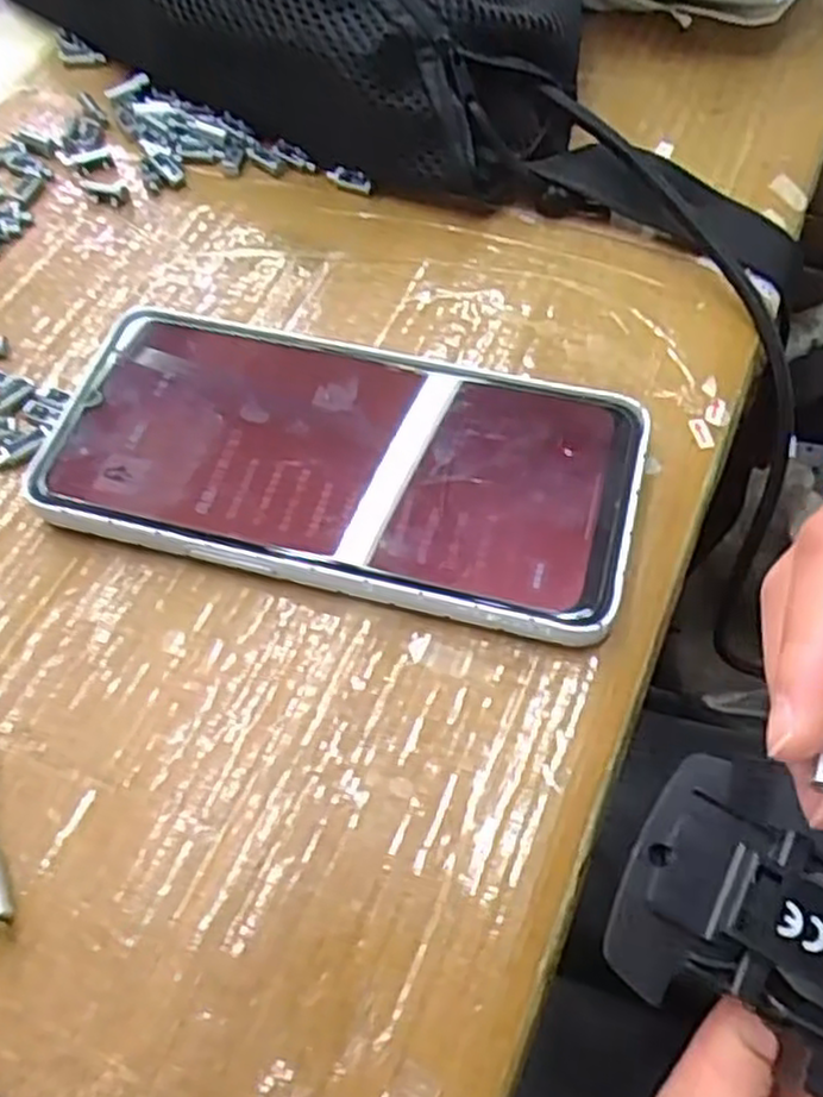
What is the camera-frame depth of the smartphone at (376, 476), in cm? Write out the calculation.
Edge pixels: (62, 413), (631, 538)
Actual size across the view ≈ 16.9 cm
Apparent size = √((631 - 62)² + (538 - 413)²) = 583 px
Focal length ≈ 870 px
Distance from the camera = focal length · actual size / apparent size = 870 · 16.9 / 583 = 25.2 cm
